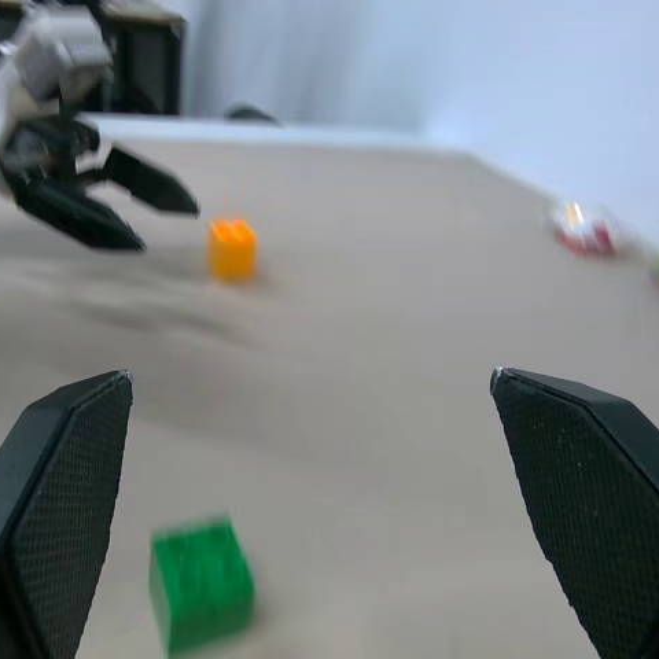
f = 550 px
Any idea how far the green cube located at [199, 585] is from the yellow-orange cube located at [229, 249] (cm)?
27.0
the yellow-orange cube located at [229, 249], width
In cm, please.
3.9
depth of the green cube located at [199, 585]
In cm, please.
18.5
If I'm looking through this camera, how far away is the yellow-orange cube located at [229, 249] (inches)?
16.2
